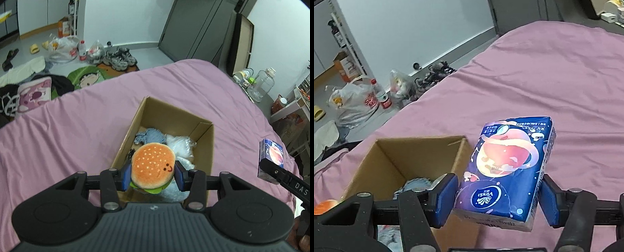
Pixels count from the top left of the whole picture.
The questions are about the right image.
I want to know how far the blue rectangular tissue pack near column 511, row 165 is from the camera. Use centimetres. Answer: The distance from the camera to the blue rectangular tissue pack near column 511, row 165 comes out to 12.2 cm.
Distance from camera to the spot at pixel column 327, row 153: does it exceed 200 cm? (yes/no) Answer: no
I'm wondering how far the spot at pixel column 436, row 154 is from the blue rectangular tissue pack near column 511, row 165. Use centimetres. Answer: The distance of the blue rectangular tissue pack near column 511, row 165 from the spot at pixel column 436, row 154 is about 19.7 cm.
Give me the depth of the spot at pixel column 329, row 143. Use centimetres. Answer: The z-distance from the camera to the spot at pixel column 329, row 143 is 129.0 cm.
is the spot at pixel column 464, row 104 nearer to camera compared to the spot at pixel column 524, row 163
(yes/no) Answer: no
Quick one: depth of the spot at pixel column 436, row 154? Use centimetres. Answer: The camera is separated from the spot at pixel column 436, row 154 by 30.9 cm.
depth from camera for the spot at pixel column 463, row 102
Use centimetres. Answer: The camera is separated from the spot at pixel column 463, row 102 by 46.9 cm.
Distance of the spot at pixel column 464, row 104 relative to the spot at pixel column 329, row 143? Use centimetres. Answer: The segment joining the spot at pixel column 329, row 143 and the spot at pixel column 464, row 104 has a length of 115.9 cm.
